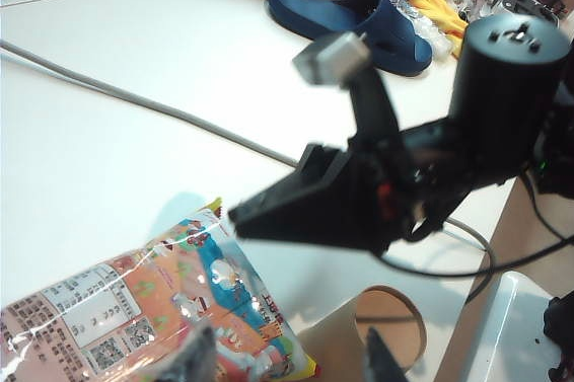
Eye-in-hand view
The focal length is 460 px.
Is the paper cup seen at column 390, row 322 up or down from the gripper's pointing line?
In the gripper's own frame, the vertical direction toward the paper cup seen at column 390, row 322 is down.
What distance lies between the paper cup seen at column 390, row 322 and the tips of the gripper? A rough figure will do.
The Euclidean distance from the gripper fingertips to the paper cup seen at column 390, row 322 is 0.22 meters.
